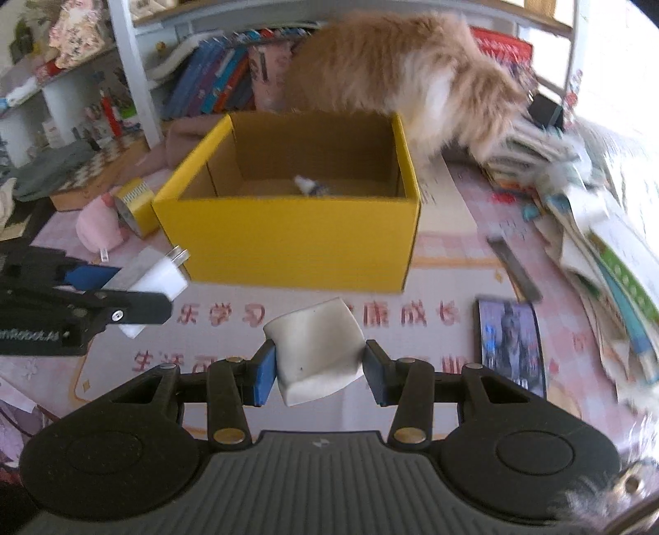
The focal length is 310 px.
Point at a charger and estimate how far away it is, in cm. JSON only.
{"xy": [161, 279], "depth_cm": 16.0}
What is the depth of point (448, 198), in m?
0.42
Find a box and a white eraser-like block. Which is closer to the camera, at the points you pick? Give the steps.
Box: pixel (288, 243), depth ≈ 27.5 cm
White eraser-like block: pixel (316, 353), depth ≈ 13.6 cm
Comparison: 13.6 < 27.5
Closer to the camera: white eraser-like block
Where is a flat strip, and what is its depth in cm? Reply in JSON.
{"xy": [513, 268], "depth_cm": 32.4}
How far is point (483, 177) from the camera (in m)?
0.46
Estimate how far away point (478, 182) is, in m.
0.45
